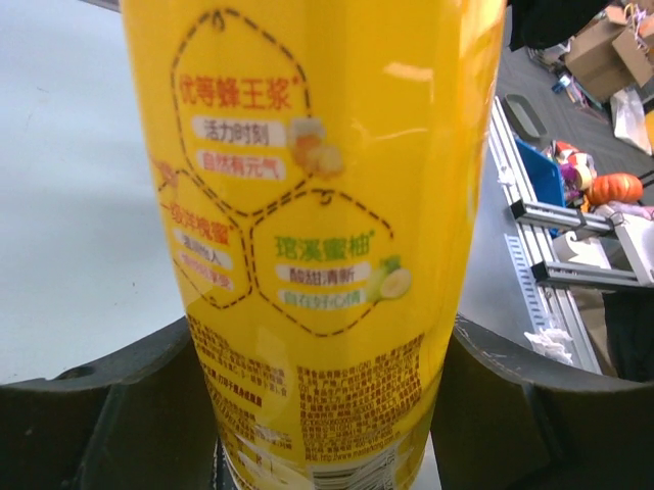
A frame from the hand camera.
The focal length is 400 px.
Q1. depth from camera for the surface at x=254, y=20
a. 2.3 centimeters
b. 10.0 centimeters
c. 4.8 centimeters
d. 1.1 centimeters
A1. c

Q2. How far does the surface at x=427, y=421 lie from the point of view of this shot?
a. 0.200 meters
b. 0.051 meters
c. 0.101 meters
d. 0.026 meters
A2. c

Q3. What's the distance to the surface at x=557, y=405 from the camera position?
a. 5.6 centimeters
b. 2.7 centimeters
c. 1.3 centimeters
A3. a

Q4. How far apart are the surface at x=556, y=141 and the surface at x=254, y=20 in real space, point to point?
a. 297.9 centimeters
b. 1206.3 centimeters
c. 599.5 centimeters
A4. a

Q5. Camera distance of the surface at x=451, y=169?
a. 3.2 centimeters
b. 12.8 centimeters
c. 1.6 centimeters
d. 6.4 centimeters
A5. d

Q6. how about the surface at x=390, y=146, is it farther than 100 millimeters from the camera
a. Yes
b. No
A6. b

